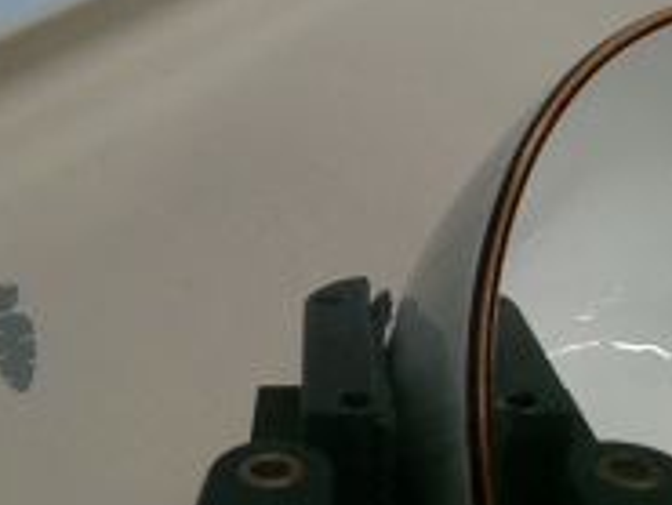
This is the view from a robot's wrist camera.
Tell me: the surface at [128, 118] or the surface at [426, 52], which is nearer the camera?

The surface at [128, 118].

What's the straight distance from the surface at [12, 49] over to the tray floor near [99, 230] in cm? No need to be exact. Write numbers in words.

Four centimetres.

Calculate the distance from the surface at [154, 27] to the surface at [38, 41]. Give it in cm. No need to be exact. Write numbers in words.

Three centimetres.

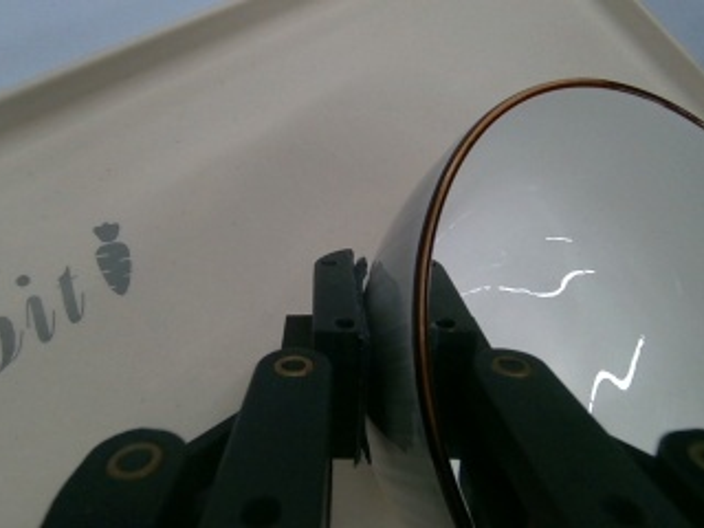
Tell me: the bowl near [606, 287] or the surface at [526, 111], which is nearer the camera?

The surface at [526, 111].

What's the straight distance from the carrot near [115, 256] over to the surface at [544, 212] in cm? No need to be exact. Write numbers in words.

Eleven centimetres.

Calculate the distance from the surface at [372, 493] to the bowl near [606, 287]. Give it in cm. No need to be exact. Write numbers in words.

Eight centimetres.

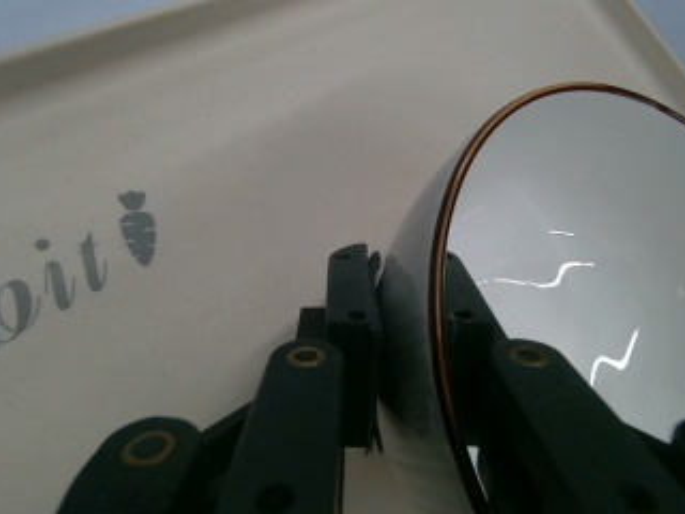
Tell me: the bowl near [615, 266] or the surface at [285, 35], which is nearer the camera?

The bowl near [615, 266].

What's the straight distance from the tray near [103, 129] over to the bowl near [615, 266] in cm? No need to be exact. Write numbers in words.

Fourteen centimetres.

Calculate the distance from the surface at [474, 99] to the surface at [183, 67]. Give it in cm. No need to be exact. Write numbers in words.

Eleven centimetres.

